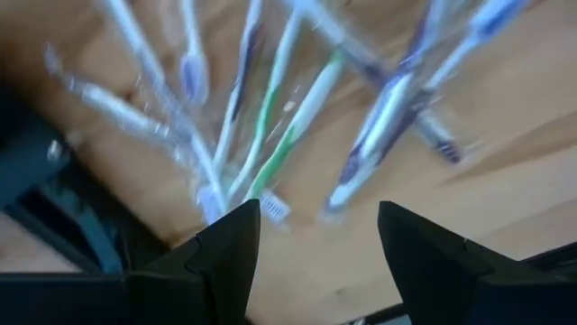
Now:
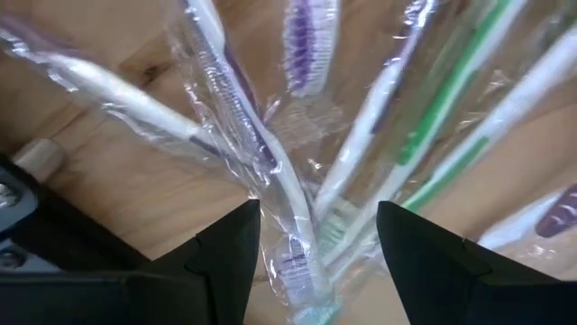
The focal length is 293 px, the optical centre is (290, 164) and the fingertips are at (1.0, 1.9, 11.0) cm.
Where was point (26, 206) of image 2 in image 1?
[65, 160]
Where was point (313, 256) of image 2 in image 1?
[220, 193]
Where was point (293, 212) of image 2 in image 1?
[203, 165]
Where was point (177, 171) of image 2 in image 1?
[143, 150]
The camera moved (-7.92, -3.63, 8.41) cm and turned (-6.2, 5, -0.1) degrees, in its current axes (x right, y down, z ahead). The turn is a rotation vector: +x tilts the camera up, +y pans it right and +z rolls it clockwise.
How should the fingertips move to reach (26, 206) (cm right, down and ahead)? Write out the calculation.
Same point in image 1: (65, 160)
Lens distortion: small
Corrected for the turn = (65, 160) rotated by (6.2, -5, 0.1) degrees = (19, 126)
Parallax in y = 126 − 206 = -80 px
Pixels from centre = 126 − 164 = -38 px
Depth = (focal length × move down − pixels from centre × move ahead) / parallax = (293 × (-3.63) − (-38) × 8.41) / (-80) = (-1063.59 − (-319.58)) / (-80) = -744.01 / (-80) = 9.3 cm
Right of the camera ≈ -8.5 cm
Down from the camera ≈ 1.3 cm
Offset = (right, down, depth) − fingertips = (-8.5, 1.3, 9.3) − (1.0, 1.9, 11.0) = (-9.5, -0.6, -1.7) cm
Between the fingers? no
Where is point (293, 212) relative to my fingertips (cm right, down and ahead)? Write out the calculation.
Same point in image 1: (203, 165)
Lens distortion: small
Corrected for the turn = (203, 165) rotated by (6.2, -5, 0.1) degrees = (174, 133)
Parallax in x = 174 − 293 = -119 px
Pixels from centre = 174 − 290 = -116 px
Depth = (focal length × move right − pixels from centre × move ahead) / parallax = (293 × (-7.92) − (-116) × 8.41) / (-119) = (-2320.56 − (-975.56)) / (-119) = -1345 / (-119) = 11.3 cm
Right of the camera = (x − centre x) × depth / focal length = (293 − 290) × 11.3 / 293 = 0.1 cm
Down from the camera = (y − centre y) × depth / focal length = (212 − 164) × 11.3 / 293 = 1.9 cm
Offset = (right, down, depth) − fingertips = (0.1, 1.9, 11.3) − (1.0, 1.9, 11.0) = (-0.9, 0.0, 0.3) cm
Between the fingers? yes
